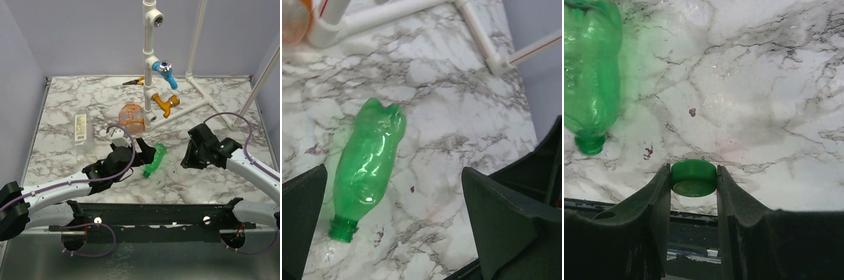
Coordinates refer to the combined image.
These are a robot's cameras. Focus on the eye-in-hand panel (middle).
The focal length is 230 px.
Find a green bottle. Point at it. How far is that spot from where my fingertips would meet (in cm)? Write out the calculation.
Where the fingertips would meet: pixel (393, 171), depth ≈ 14.9 cm
Green bottle: pixel (368, 160), depth ≈ 24.6 cm
Ahead = object depth - fingertip depth = 24.6 - 14.9 = 9.7 cm
Right of the fingertips ≈ -3.1 cm
Down from the fingertips ≈ 0.0 cm
Straight-line distance = √(ahead² + right² + down²) = √(9.7² + (-3.1)² + 0.0²) = 10.2 cm
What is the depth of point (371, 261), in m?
0.281
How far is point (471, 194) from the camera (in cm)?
13.2
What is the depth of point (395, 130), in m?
0.263
